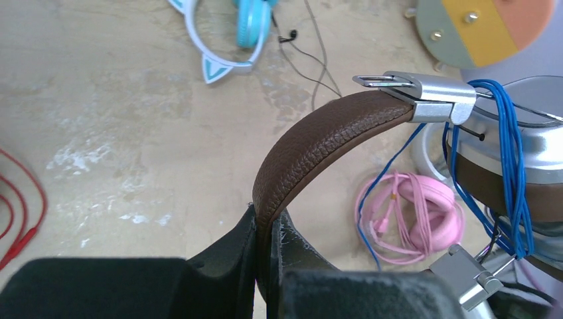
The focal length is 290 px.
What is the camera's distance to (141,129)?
0.440 meters

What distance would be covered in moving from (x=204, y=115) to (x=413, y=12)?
22.05 inches

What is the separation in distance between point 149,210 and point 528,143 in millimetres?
449

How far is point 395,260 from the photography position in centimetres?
60.0

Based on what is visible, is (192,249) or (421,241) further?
(421,241)

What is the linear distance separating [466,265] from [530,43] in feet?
1.981

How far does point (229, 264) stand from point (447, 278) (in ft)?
0.526

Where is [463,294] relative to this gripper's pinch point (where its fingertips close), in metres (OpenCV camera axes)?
(0.111, 0.052, 0.016)

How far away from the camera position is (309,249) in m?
0.088

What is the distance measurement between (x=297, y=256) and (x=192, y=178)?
41.1 centimetres

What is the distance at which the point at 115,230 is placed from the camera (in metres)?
0.412

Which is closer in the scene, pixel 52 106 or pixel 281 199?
pixel 281 199

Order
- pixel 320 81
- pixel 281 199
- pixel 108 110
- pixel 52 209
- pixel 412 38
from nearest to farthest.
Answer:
pixel 281 199 → pixel 52 209 → pixel 108 110 → pixel 320 81 → pixel 412 38

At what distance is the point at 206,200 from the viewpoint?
46.8 cm

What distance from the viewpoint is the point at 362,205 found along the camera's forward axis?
58.0 cm

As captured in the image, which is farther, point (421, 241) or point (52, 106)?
point (421, 241)

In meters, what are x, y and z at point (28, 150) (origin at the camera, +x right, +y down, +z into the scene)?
(-0.348, -0.016, 0.381)

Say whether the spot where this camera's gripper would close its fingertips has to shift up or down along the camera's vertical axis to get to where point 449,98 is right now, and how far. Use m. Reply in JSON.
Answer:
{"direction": "up", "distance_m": 0.049}

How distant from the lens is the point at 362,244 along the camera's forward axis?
0.580 m

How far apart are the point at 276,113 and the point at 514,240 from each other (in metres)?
0.432

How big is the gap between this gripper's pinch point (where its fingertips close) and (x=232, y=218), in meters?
0.351

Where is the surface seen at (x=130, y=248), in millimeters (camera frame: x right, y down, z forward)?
(-229, 126, 417)

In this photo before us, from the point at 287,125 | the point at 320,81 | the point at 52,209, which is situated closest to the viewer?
the point at 52,209

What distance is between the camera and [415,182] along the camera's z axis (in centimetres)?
55.7

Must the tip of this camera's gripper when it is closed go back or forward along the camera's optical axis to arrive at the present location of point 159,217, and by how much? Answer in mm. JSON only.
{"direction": "forward", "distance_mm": 289}

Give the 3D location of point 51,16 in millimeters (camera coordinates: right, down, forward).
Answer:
(-339, -211, 409)

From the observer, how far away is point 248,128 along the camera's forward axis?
510 mm
